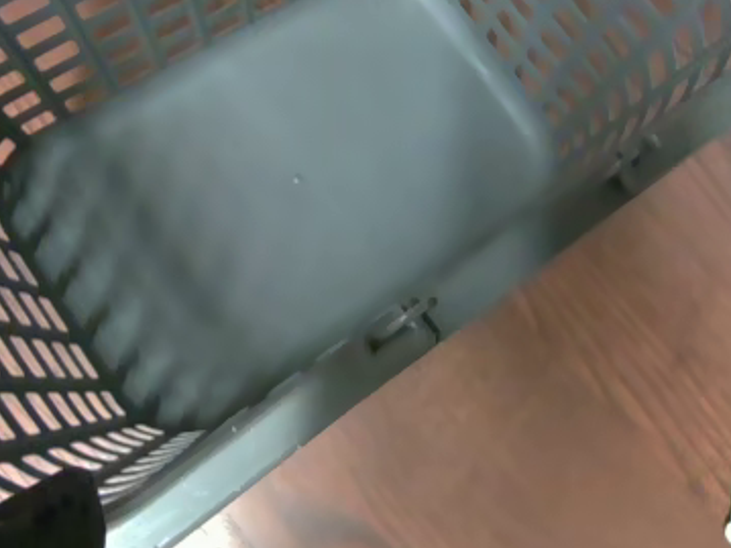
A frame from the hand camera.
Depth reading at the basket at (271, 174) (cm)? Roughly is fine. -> 48
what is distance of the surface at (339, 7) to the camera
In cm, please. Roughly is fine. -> 51
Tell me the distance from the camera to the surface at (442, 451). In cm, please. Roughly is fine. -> 48
